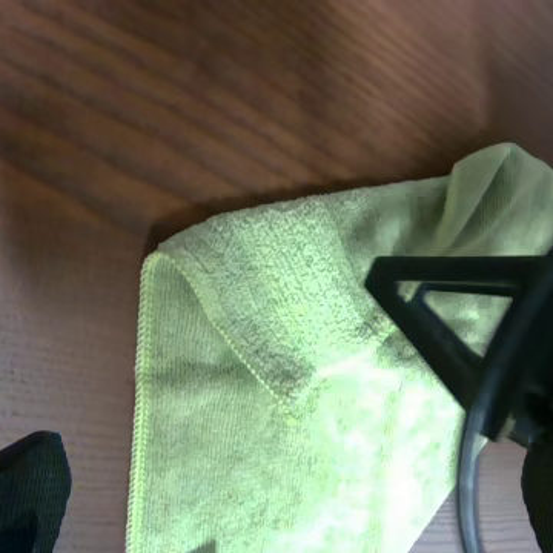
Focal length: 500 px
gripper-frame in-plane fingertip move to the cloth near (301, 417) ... Right 0.8 cm, then down 9.7 cm.
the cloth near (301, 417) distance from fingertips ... 15.4 cm.
